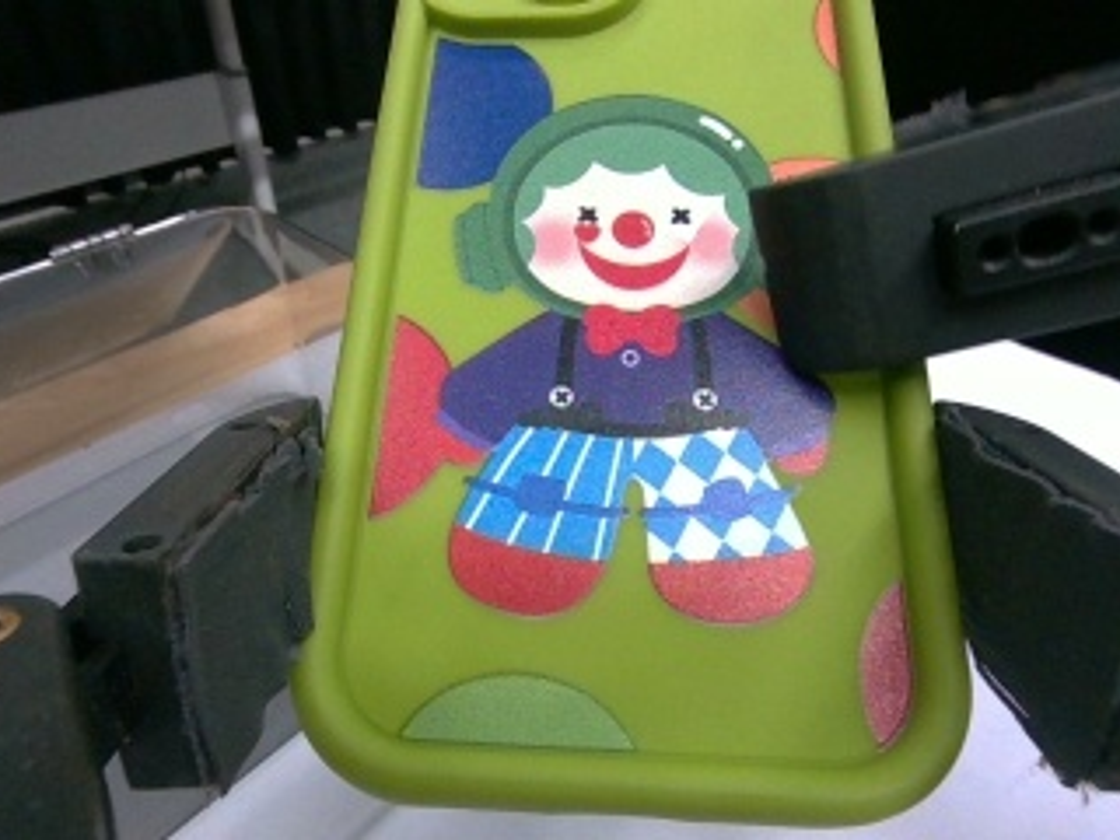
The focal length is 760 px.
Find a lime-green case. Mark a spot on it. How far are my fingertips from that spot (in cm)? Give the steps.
Where the fingertips would meet: pixel (614, 471), depth ≈ 11.4 cm
Lime-green case: pixel (638, 631), depth ≈ 8.0 cm
Ahead = object depth - fingertip depth = 8.0 - 11.4 = -3.4 cm
Right of the fingertips ≈ 0.0 cm
Down from the fingertips ≈ 1.5 cm
Distance = √(ahead² + right² + down²) = √((-3.4)² + 0.0² + 1.5²) = 3.7 cm
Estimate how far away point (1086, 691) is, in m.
0.062
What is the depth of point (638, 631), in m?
0.080
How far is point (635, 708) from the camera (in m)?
0.078
